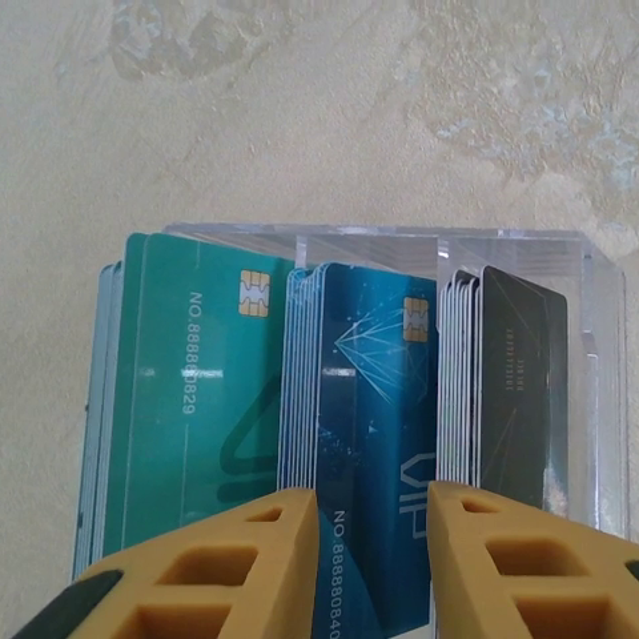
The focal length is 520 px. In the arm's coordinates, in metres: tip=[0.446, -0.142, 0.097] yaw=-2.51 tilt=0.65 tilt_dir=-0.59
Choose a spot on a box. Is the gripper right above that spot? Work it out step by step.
Box: at (602, 373)
Where the gripper would land: (397, 480)
Error right in the picture ≈ 0.053 m
Error up in the picture ≈ 0.027 m
Picture right, in the arm's axes = (cos(yaw), sin(yaw)) = (cos(-2.51), sin(-2.51)) = (-0.807, -0.590)
Picture up, in the arm's axes = (-sin(yaw), cos(yaw)) = (0.590, -0.807)
Move = error right × picture right + error up × picture up = 0.053 × (-0.807, -0.590) + 0.027 × (0.590, -0.807) = (-0.027, -0.053) m
Goal = tip + move = (0.446, -0.142) + (-0.027, -0.053) = (0.419, -0.195) m
Length of the move = √((-0.027)² + (-0.053)²) = 0.059 m
Lined up (within 0.02 m)? 0.059 ≥ 0.02, so no
